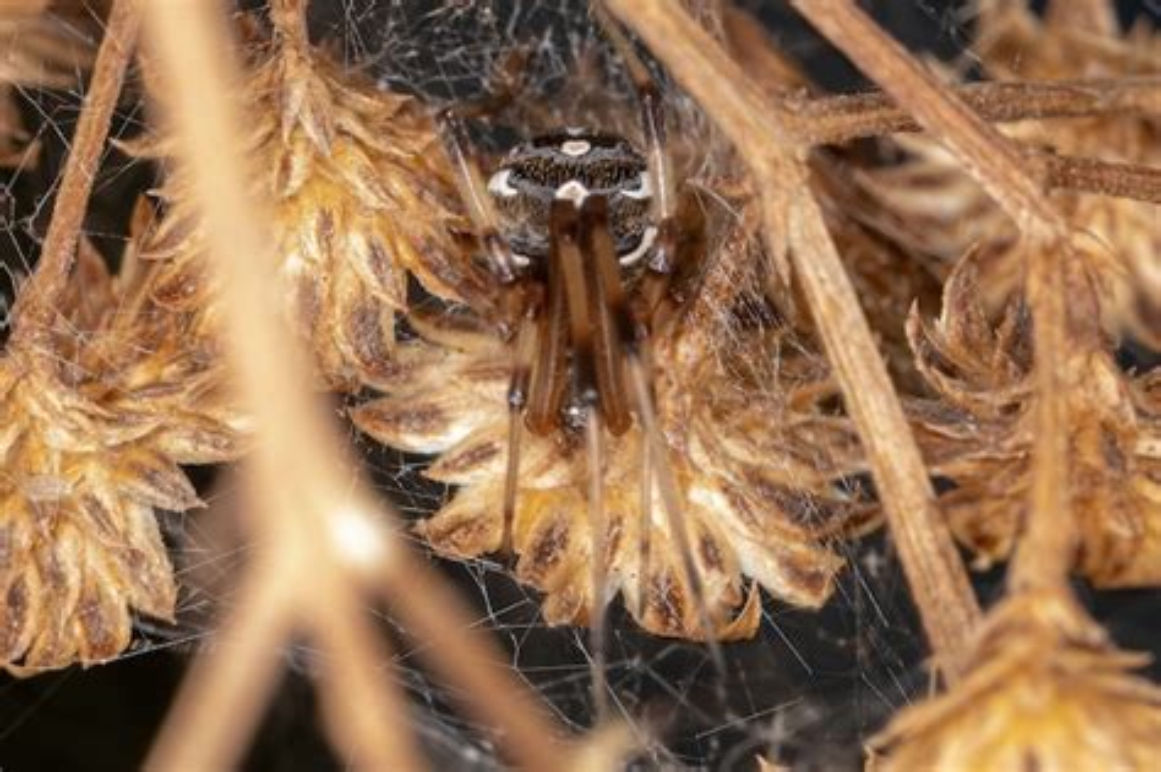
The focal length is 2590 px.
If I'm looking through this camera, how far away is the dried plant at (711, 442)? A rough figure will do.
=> 0.07 m.
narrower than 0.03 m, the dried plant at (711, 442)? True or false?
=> True.
